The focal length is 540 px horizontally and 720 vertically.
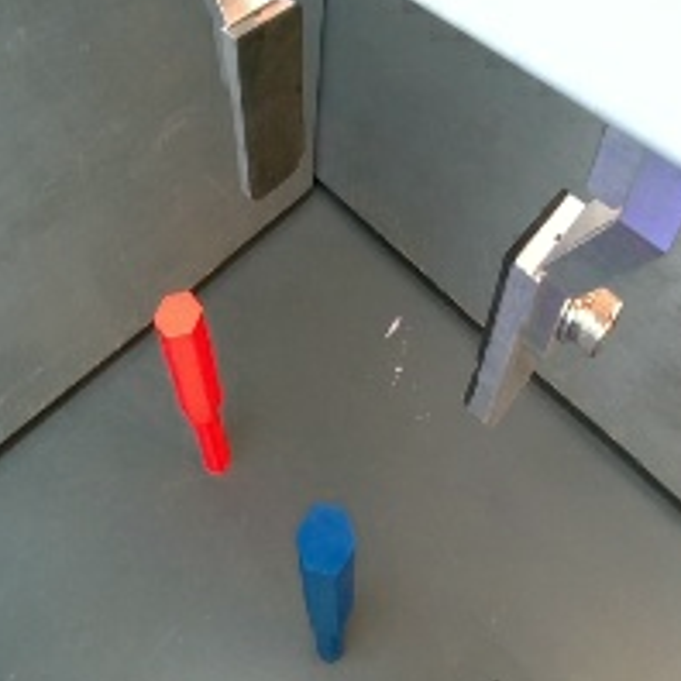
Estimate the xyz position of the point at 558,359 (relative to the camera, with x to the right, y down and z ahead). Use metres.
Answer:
(0.139, 0.009, 0.343)

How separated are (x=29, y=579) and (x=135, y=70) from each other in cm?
24.7

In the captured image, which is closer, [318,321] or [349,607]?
[349,607]

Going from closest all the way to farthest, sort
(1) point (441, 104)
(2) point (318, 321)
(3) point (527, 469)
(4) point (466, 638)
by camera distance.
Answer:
1. (4) point (466, 638)
2. (3) point (527, 469)
3. (1) point (441, 104)
4. (2) point (318, 321)

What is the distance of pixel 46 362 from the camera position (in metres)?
0.335

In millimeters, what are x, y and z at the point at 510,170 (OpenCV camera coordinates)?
(103, -77, 331)

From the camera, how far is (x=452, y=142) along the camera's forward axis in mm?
350

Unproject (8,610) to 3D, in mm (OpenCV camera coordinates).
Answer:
(-178, 109, 280)

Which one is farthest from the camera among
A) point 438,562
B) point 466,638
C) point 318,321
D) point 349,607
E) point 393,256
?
point 393,256

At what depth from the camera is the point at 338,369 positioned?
0.359 m

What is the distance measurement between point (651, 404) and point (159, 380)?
1.001 feet

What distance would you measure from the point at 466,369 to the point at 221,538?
0.578 ft

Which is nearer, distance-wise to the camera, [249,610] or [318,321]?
[249,610]

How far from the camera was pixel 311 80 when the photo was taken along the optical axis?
1.340ft

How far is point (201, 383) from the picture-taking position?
26.5cm

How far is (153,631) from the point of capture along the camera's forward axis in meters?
0.275

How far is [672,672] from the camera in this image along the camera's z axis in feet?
0.876

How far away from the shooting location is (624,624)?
279 mm

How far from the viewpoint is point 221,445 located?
0.309 meters

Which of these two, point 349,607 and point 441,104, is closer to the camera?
point 349,607

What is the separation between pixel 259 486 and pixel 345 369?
8.3 centimetres

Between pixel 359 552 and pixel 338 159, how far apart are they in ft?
0.759

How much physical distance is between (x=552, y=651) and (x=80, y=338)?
1.022ft
